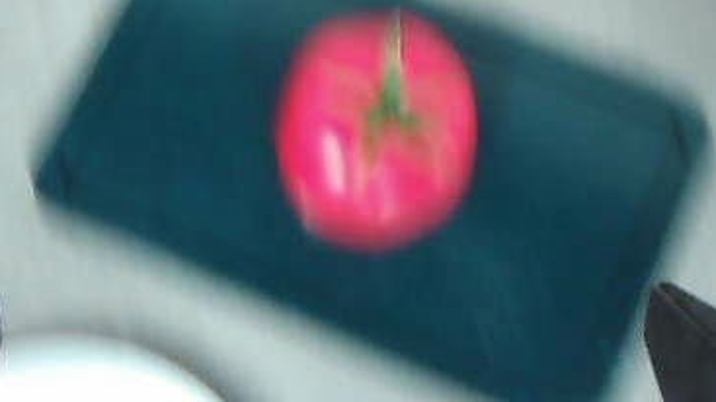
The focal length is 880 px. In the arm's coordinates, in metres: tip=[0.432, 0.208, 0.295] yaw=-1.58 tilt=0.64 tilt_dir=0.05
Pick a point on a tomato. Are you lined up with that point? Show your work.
Tomato: at (377, 123)
Where the gripper would land if it went straight down: (345, 332)
Gap right in the picture ≈ 0.011 m
Gap up in the picture ≈ 0.074 m
Picture right, in the arm's axes = (cos(yaw), sin(yaw)) = (cos(-1.58), sin(-1.58)) = (-0.009, -1.000)
Picture up, in the arm's axes = (-sin(yaw), cos(yaw)) = (1.000, -0.009)
Move = gap right · picture right + gap up · picture up = 0.011 · (-0.009, -1.000) + 0.074 · (1.000, -0.009) = (0.074, -0.012) m
Goal = tip + move = (0.432, 0.208) + (0.074, -0.012) = (0.506, 0.196) m
Distance to move = √(0.074² + (-0.012)²) = 0.075 m
Lined up (within 0.02 m)? 0.075 ≥ 0.02, so no
